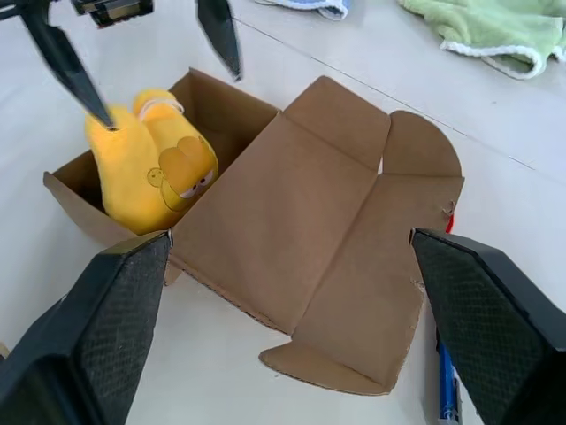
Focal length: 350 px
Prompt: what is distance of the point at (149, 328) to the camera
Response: It's 85 mm away.

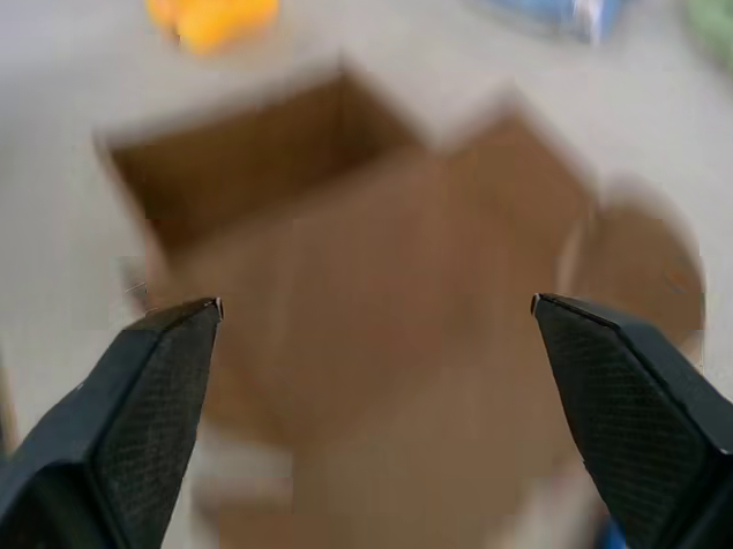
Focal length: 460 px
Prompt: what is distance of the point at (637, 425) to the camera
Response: It's 67 mm away.

